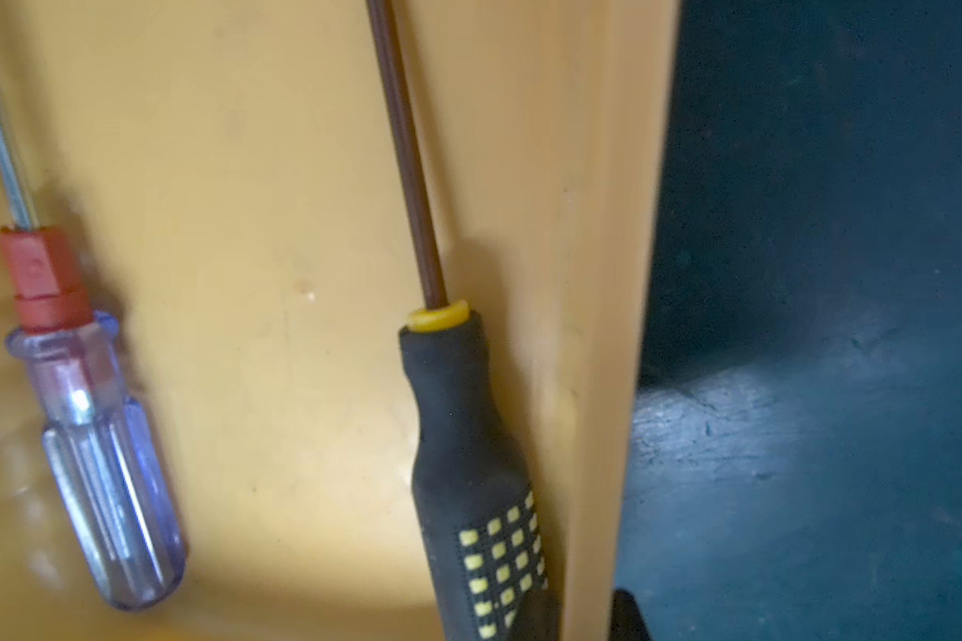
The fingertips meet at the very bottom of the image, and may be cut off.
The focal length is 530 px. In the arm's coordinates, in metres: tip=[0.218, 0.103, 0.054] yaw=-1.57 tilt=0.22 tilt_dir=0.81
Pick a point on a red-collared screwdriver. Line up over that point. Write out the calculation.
Red-collared screwdriver: at (72, 382)
Going straight down, the gripper lands at: (580, 632)
Offset right in the image ≈ -0.138 m
Offset up in the image ≈ 0.020 m
Image right, in the arm's axes = (cos(yaw), sin(yaw)) = (cos(-1.57), sin(-1.57)) = (0.001, -1.000)
Image up, in the arm's axes = (-sin(yaw), cos(yaw)) = (1.000, 0.001)
Move = offset right × image right + offset up × image up = -0.138 × (0.001, -1.000) + 0.020 × (1.000, 0.001) = (0.020, 0.138) m
Target = tip + move = (0.218, 0.103) + (0.020, 0.138) = (0.238, 0.241) m
Distance to move = √(0.020² + 0.138²) = 0.139 m
Lined up to begin with (within 0.02 m)? 0.139 ≥ 0.02, so no
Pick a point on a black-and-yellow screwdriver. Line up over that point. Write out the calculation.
Black-and-yellow screwdriver: at (471, 480)
Going straight down, the gripper lands at: (580, 632)
Offset right in the image ≈ -0.027 m
Offset up in the image ≈ 0.011 m
Image right, in the arm's axes = (cos(yaw), sin(yaw)) = (cos(-1.57), sin(-1.57)) = (0.001, -1.000)
Image up, in the arm's axes = (-sin(yaw), cos(yaw)) = (1.000, 0.001)
Move = offset right × image right + offset up × image up = -0.027 × (0.001, -1.000) + 0.011 × (1.000, 0.001) = (0.011, 0.027) m
Target = tip + move = (0.218, 0.103) + (0.011, 0.027) = (0.229, 0.130) m
Distance to move = √(0.011² + 0.027²) = 0.029 m
Lined up to begin with (within 0.02 m)? 0.029 ≥ 0.02, so no
